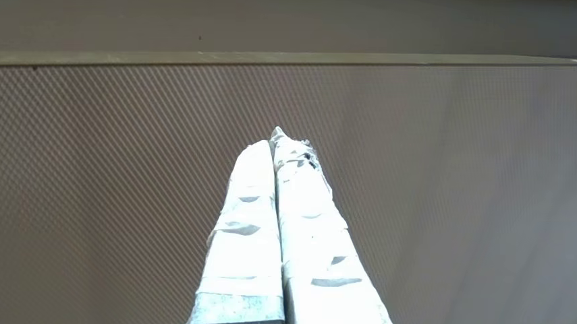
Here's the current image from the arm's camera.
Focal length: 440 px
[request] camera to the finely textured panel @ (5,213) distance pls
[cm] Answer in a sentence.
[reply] The range from the camera to the finely textured panel @ (5,213) is 19 centimeters.
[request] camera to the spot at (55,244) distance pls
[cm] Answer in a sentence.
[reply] The range from the camera to the spot at (55,244) is 21 centimeters.
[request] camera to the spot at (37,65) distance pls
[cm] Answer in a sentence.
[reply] The range from the camera to the spot at (37,65) is 17 centimeters.
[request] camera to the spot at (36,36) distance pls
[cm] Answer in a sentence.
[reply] The range from the camera to the spot at (36,36) is 18 centimeters.
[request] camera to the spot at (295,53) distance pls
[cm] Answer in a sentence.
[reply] The range from the camera to the spot at (295,53) is 21 centimeters.
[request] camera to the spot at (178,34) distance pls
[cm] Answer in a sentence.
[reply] The range from the camera to the spot at (178,34) is 19 centimeters.
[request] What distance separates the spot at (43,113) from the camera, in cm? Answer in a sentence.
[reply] The spot at (43,113) appears at a camera distance of 18 centimeters.
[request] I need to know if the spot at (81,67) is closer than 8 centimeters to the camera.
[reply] nope
